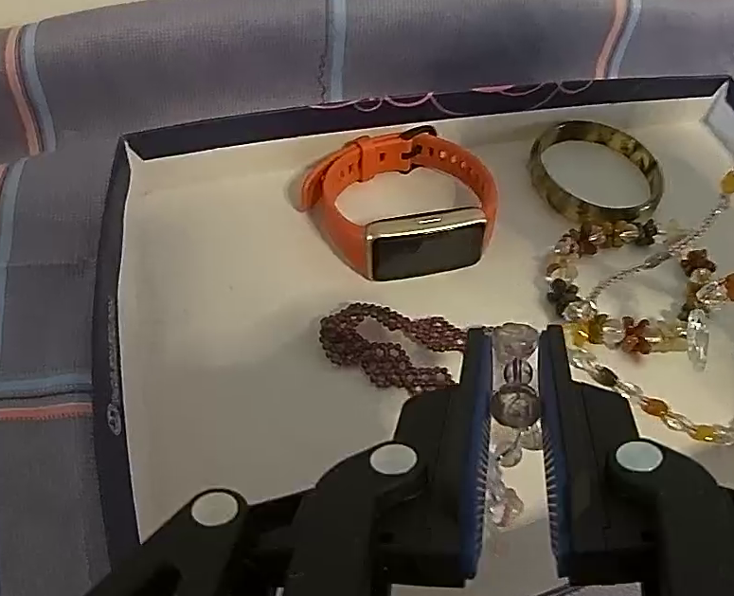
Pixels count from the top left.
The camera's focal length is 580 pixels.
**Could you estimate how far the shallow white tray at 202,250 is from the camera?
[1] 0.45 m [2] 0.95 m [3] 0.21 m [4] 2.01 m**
3

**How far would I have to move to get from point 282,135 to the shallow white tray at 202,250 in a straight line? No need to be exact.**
0.06 m

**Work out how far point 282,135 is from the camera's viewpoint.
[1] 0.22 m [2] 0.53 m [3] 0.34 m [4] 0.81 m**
1

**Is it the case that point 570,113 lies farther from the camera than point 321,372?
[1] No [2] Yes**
2

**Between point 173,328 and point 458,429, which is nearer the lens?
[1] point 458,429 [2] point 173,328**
1

